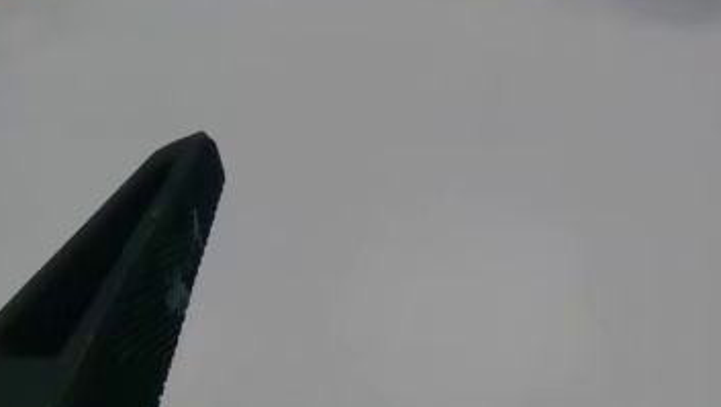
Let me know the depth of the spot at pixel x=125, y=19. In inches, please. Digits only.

17.0

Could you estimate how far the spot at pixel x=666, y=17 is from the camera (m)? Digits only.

0.437

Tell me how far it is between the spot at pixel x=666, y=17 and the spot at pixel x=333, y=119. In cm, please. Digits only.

25.3

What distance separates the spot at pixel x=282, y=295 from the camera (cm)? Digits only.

27.4

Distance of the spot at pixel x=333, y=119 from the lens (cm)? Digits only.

35.7

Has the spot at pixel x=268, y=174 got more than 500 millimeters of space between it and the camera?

No.

